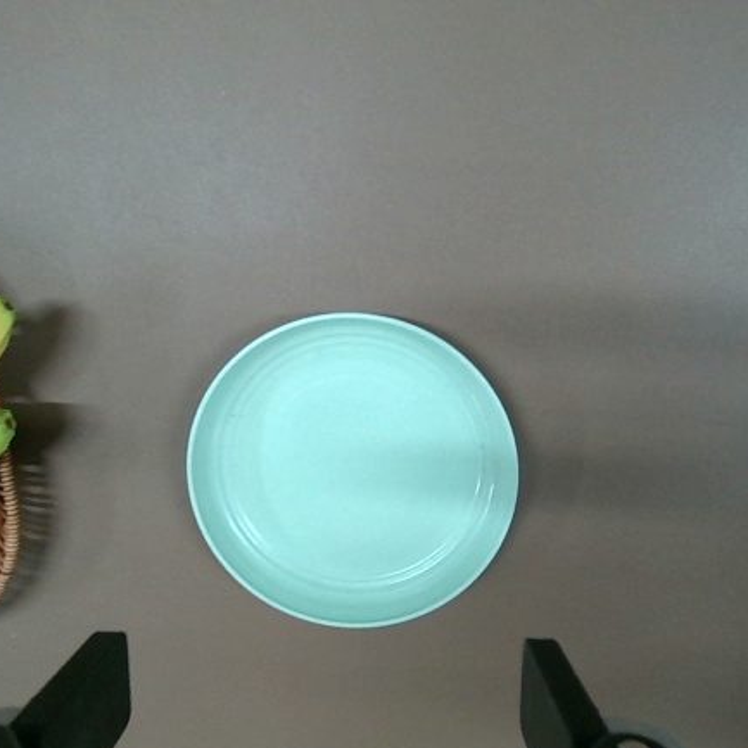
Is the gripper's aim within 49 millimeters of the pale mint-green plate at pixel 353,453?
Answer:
Yes
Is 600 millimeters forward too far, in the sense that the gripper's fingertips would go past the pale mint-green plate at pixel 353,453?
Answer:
Yes
